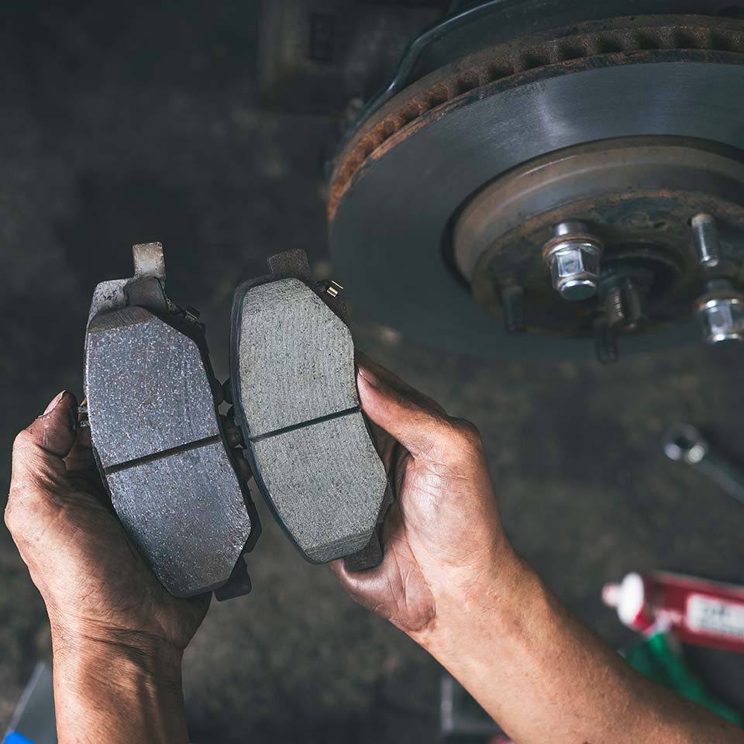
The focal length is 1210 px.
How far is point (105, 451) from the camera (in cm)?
48.4
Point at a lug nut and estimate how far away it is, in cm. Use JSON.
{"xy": [573, 260], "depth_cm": 51.9}
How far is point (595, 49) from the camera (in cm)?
47.6
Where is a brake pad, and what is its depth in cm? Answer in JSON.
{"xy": [165, 435], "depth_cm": 48.5}
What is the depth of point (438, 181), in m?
0.537
